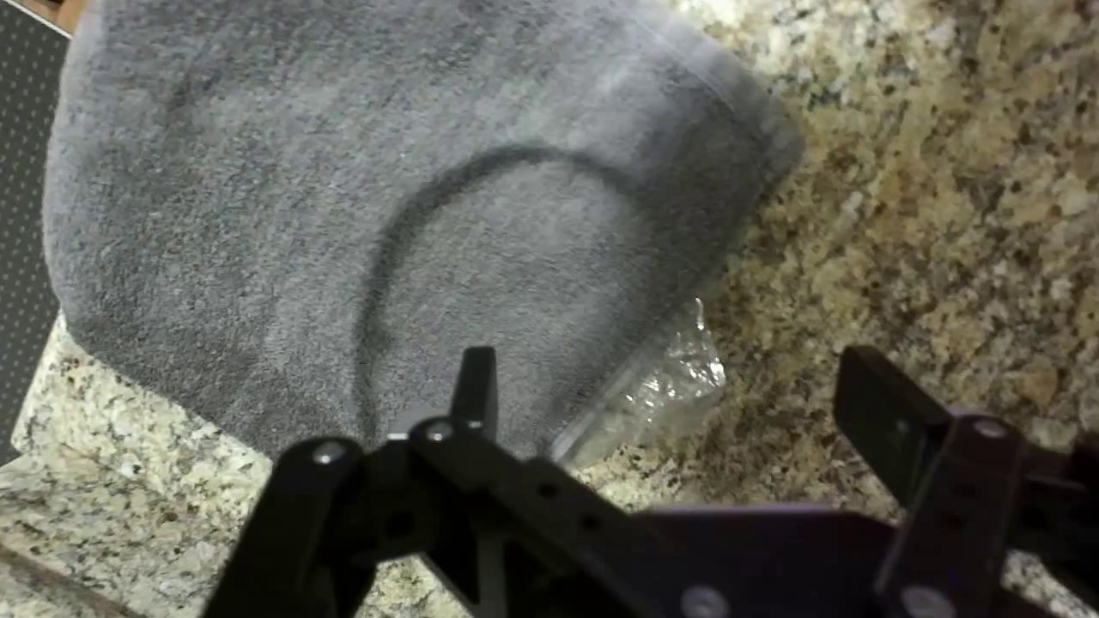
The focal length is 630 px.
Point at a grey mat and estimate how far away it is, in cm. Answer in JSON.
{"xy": [258, 215], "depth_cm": 30.9}
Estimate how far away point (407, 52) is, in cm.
28.7
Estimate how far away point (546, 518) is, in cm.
8.5
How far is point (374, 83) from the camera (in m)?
0.29
